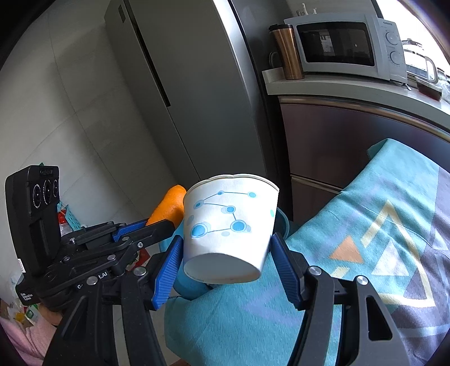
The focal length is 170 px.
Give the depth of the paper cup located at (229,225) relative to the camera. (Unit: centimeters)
10.4 cm
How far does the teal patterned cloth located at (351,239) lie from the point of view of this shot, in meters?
0.135 m
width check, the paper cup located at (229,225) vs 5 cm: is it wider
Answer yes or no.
yes
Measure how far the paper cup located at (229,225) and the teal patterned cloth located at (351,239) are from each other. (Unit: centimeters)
12.9 cm
